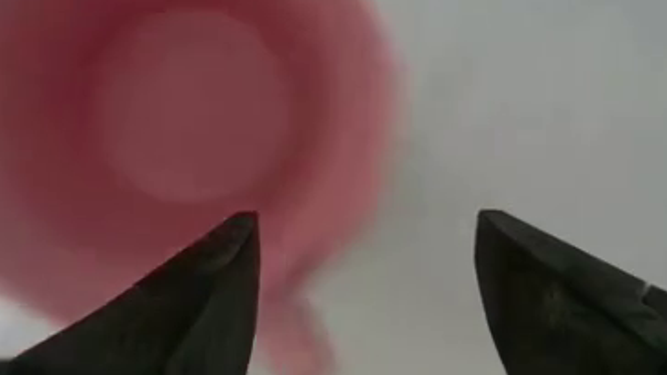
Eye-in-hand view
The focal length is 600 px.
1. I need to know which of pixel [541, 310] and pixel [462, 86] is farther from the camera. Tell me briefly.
Farther: pixel [462, 86]
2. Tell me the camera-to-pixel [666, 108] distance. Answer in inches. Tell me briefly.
Roughly 9.2in from the viewpoint.
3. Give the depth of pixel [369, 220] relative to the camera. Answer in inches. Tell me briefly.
Looks like 8.6in.
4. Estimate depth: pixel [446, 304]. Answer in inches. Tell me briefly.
Roughly 9.0in.
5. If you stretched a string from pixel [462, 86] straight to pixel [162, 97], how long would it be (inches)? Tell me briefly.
About 4.2in, straight-line.
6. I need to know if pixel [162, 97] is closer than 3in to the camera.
no
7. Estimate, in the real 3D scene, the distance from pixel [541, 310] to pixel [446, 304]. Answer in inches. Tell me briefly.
roughly 5.8in
